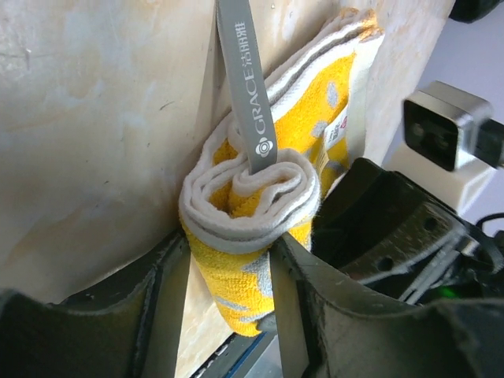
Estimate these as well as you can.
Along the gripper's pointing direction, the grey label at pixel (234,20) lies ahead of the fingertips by 33 mm.
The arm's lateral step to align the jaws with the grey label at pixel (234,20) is 2 mm right.
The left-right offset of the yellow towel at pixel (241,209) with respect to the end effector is 5 mm right.
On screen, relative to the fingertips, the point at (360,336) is lower.
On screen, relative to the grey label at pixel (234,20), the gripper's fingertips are lower.
